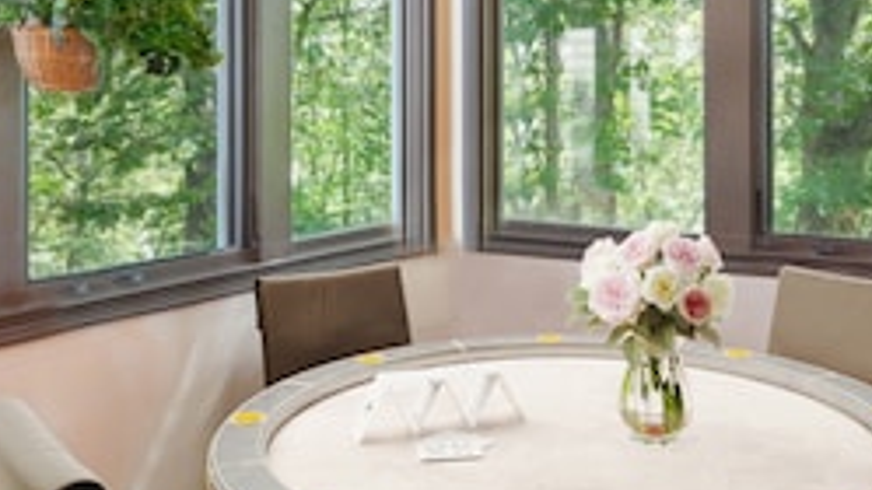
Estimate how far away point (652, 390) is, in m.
1.822
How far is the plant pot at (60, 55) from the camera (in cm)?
200.0
